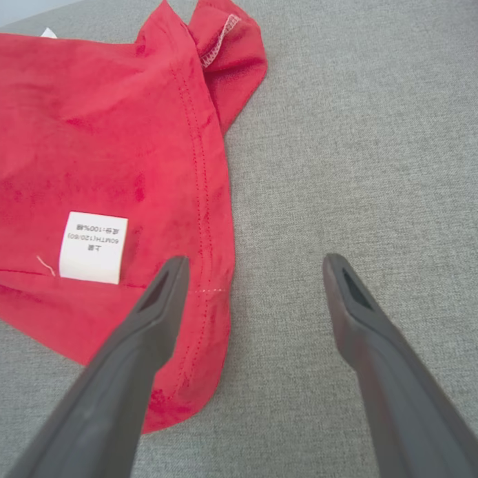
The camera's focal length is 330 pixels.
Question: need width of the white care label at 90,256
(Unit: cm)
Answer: 2.7

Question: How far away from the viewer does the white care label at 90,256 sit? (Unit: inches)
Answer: 5.9

